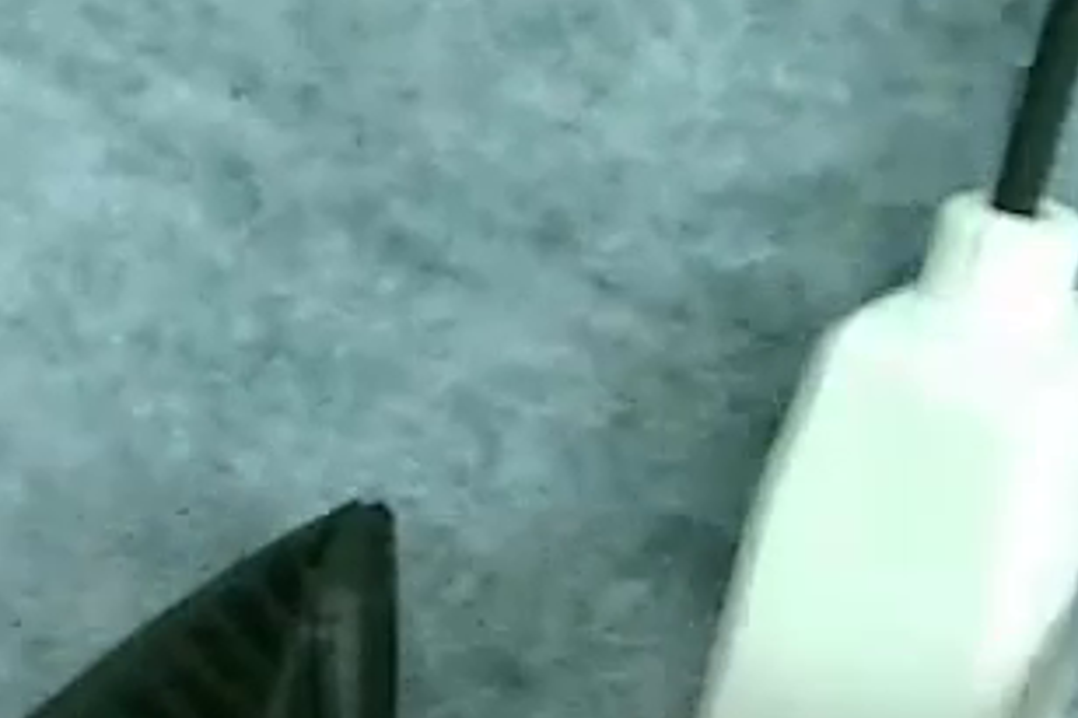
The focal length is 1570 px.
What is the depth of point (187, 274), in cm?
12.7
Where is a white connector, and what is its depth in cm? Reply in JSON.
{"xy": [918, 618], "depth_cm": 11.4}
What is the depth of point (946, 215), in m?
0.119
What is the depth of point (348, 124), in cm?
12.3
